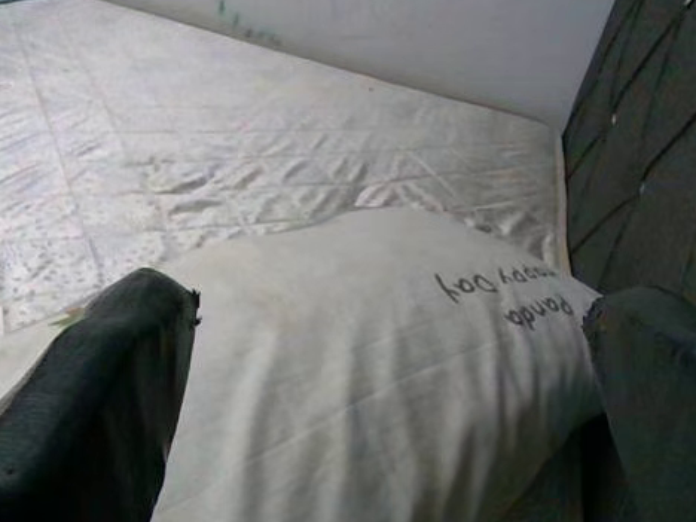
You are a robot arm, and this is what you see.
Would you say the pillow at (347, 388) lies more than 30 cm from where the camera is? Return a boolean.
True

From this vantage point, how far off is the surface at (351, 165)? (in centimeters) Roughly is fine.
~97 cm

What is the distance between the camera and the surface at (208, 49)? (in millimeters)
~1309 mm

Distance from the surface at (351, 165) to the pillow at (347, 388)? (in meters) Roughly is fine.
~0.65 m

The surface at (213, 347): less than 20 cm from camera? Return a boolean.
False

